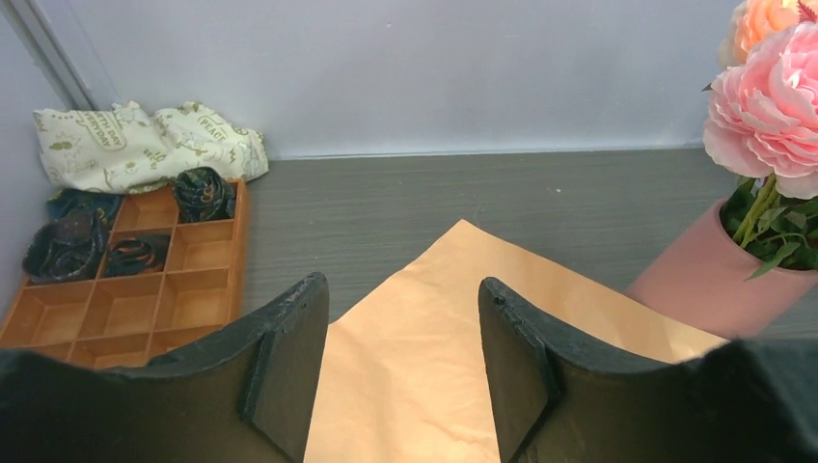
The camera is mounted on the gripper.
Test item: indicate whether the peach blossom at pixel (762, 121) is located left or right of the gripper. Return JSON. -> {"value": "right"}
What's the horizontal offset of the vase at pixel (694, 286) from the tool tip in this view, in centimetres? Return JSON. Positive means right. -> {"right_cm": 24.8}
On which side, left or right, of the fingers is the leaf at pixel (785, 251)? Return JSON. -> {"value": "right"}
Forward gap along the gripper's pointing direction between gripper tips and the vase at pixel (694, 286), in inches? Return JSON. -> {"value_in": 4.4}
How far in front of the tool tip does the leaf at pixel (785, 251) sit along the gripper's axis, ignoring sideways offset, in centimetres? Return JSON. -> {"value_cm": 9.7}
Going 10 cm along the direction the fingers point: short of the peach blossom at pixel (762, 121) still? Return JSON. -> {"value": false}
